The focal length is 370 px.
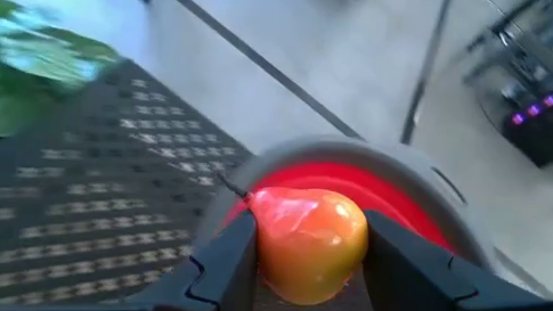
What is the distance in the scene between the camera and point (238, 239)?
0.271 feet

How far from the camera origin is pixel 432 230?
0.24m

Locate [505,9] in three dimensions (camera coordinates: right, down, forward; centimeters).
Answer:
(256.7, -163.4, 409.4)

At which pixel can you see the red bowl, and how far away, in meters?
[427,219], 0.239 meters

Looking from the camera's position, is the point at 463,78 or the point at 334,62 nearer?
the point at 334,62

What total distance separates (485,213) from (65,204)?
255.4 cm

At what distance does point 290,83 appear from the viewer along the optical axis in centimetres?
195.3

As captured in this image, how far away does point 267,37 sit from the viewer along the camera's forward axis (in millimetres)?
2030

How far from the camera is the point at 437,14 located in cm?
347.1

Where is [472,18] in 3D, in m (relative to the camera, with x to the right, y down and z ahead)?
(2.068, -1.442, 3.863)

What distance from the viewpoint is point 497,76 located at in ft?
11.32

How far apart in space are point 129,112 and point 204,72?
1.50 m

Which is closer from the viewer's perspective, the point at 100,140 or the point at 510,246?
the point at 100,140

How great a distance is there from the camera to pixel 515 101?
10.724 feet

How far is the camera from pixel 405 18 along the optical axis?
3078 millimetres

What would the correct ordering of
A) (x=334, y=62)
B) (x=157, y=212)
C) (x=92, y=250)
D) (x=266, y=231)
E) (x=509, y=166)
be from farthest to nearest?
(x=509, y=166) → (x=334, y=62) → (x=157, y=212) → (x=92, y=250) → (x=266, y=231)

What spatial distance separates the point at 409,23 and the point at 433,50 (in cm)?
30.3

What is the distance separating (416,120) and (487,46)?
5.152 feet
